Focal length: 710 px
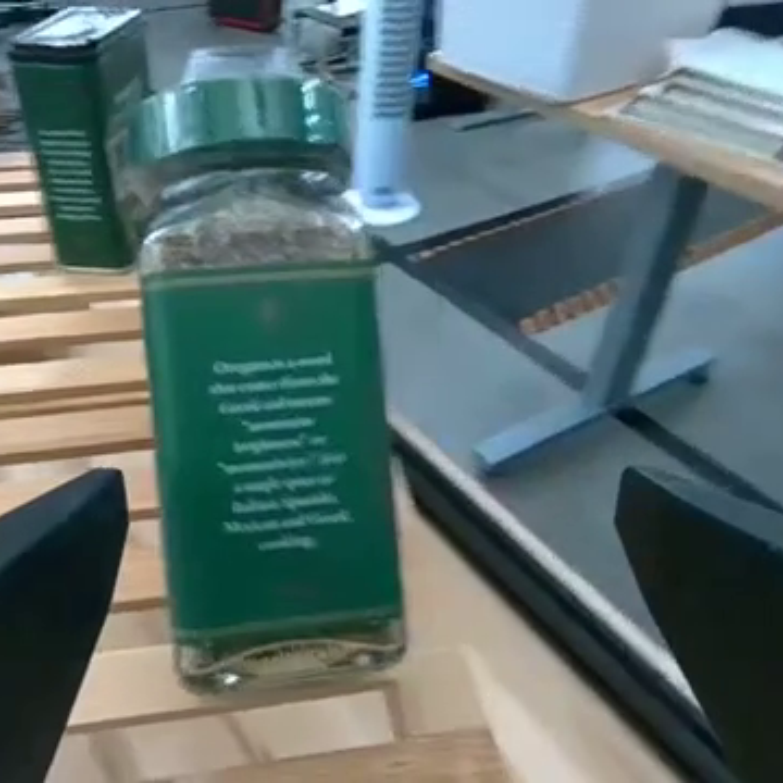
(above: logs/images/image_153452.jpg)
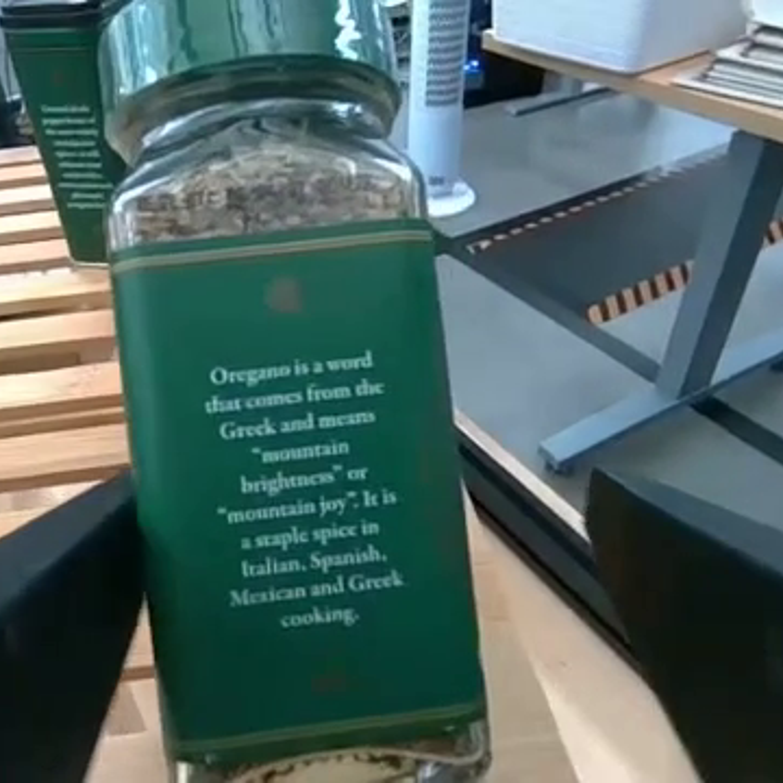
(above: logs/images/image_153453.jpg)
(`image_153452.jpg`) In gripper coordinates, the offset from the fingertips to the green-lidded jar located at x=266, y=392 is 0.017m left, 0.013m up and 0.018m forward.
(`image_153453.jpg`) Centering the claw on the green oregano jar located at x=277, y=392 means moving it 0.014m left and 0.025m up.
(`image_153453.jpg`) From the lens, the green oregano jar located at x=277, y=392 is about 0.086m away.
